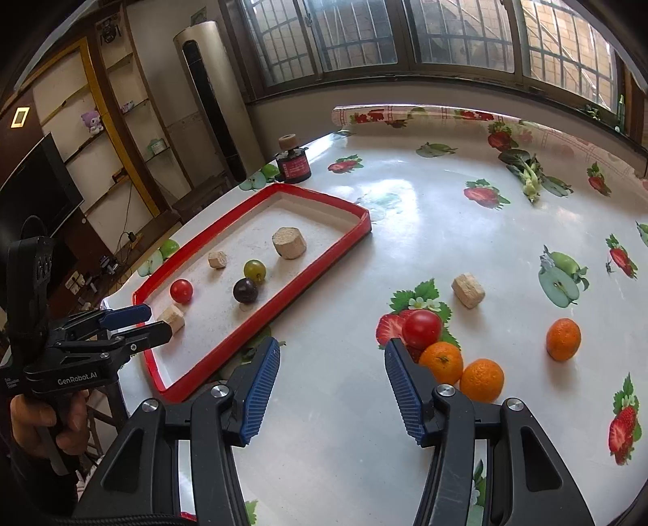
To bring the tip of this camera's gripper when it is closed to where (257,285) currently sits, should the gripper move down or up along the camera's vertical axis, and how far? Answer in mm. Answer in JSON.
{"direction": "up", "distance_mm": 28}

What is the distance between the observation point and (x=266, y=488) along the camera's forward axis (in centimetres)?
13.5

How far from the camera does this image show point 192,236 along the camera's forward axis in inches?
15.30

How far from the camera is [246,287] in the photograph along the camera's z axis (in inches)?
9.77

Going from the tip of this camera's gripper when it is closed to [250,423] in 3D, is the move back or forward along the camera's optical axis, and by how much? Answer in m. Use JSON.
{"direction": "back", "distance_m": 0.061}

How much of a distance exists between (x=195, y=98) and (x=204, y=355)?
2030mm

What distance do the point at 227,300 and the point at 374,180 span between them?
295 millimetres

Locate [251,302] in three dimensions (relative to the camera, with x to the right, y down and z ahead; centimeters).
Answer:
(-8.6, 2.5, 26.2)

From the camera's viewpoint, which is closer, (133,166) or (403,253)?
(403,253)

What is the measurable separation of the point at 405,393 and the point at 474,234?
247 millimetres

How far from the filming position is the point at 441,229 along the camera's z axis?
0.277 m

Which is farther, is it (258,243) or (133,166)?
(133,166)

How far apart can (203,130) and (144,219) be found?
91.7 centimetres

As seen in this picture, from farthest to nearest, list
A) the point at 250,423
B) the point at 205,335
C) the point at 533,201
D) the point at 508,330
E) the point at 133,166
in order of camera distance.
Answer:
the point at 133,166, the point at 533,201, the point at 205,335, the point at 508,330, the point at 250,423

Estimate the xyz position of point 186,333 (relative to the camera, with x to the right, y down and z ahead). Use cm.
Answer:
(-16.9, 6.4, 25.2)

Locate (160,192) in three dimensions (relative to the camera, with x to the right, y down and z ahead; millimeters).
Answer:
(-1389, -708, 1606)

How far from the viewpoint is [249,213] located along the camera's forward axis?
0.380 metres

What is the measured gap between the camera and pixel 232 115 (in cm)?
151.3

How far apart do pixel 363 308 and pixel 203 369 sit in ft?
0.520

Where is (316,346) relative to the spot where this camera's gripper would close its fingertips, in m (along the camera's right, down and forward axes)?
(-0.014, 0.024, 0.085)

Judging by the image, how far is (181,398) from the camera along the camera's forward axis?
186mm

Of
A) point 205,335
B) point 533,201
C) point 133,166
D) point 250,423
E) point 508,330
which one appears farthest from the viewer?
point 133,166

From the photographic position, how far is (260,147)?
1.999m

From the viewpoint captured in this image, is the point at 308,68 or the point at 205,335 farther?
the point at 308,68

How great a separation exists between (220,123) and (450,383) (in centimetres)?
205.4

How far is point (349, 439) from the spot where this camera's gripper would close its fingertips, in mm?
86

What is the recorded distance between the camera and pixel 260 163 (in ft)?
6.295
